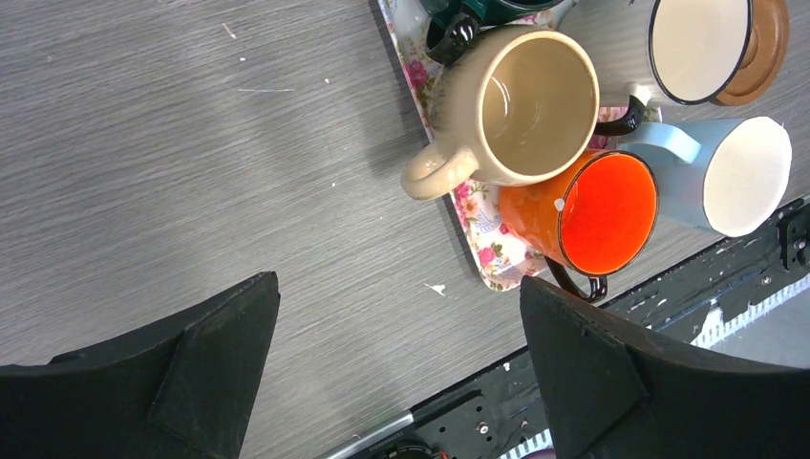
Input: Is the orange mug at [583, 214] less than 50 cm from where the fingers end? Reply YES or NO.
Output: YES
Input: Tell me how far the end effector's fingertips are from the light blue mug at [718, 160]. Give it in centimetres. Tell me briefly.
Output: About 24.8 cm straight-line.
Input: How far does the white dark-rimmed mug at [665, 45] sit from the gripper fingertips (centimetres)? Tell me briefly.
Output: 24.6 cm, roughly.
Input: hey which is nearer the gripper tips, the tray at [507, 260] or the beige mug at [516, 98]? Answer in a sentence.
Output: That would be the beige mug.
